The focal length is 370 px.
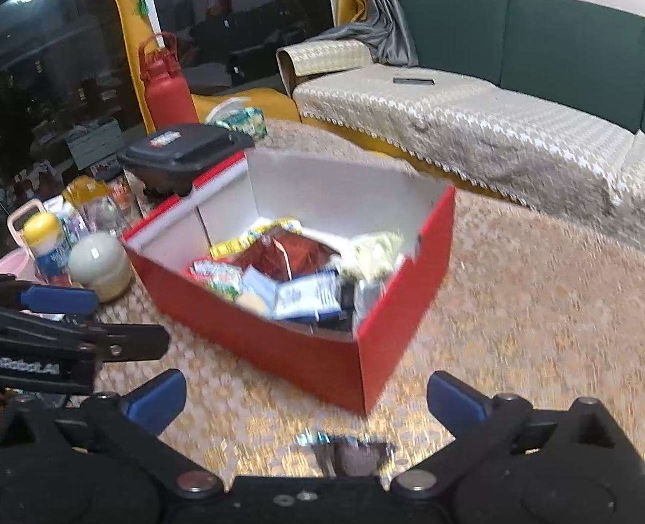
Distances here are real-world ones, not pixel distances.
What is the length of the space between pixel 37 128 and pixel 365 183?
7.866 ft

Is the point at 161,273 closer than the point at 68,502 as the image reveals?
No

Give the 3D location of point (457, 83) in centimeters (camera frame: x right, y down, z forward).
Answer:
(53.9, -71.2, 129.5)

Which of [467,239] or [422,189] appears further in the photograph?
[467,239]

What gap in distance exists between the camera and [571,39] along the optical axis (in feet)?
3.299

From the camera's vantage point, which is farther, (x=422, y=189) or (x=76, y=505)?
(x=422, y=189)

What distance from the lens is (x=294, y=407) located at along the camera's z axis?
0.985 feet

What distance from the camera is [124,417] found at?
7.0 cm

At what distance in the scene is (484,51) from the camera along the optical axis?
4.313ft

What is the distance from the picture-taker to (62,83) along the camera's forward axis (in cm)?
169.2

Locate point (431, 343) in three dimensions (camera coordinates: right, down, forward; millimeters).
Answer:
(103, 75, 335)

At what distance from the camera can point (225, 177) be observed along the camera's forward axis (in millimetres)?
448

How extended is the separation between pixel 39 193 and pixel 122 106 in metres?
0.912

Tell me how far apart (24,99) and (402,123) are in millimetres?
2288

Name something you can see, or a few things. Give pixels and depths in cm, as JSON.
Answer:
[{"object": "box", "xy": [306, 356], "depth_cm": 25.3}, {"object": "small silvery wrapped snack", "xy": [346, 454], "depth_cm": 22.2}]

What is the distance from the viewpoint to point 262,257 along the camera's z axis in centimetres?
40.4

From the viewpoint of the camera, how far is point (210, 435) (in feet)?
0.932

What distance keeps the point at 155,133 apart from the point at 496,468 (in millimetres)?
736
